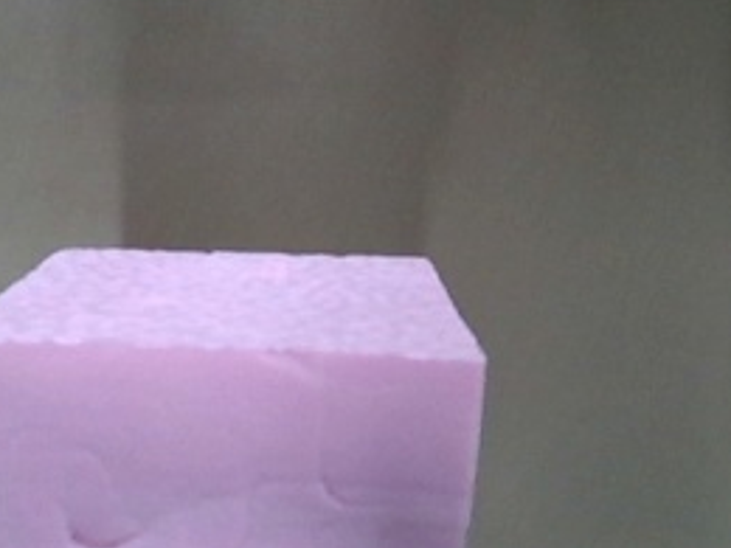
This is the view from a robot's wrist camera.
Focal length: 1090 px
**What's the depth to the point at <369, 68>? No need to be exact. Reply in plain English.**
The camera is separated from the point at <369, 68> by 0.22 meters.

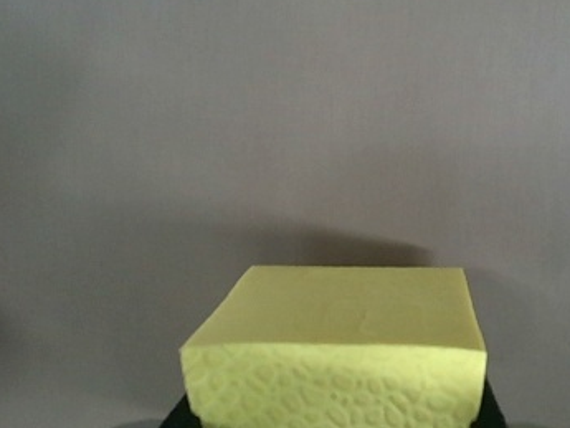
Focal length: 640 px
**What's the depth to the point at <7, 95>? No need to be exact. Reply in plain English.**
The camera is separated from the point at <7, 95> by 0.20 meters.

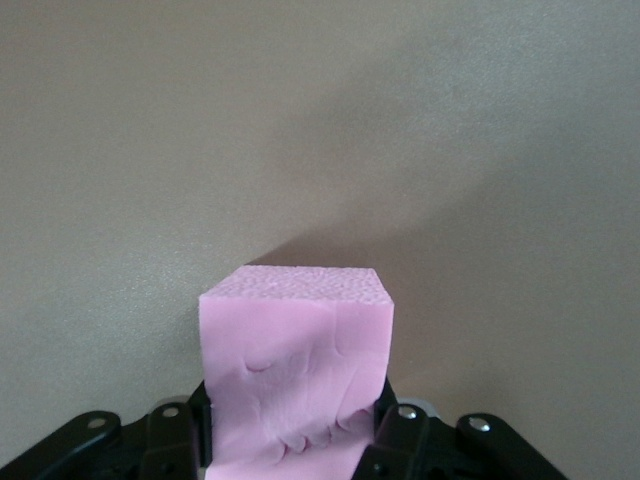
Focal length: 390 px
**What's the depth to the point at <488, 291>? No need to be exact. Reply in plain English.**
The camera is separated from the point at <488, 291> by 0.18 meters.

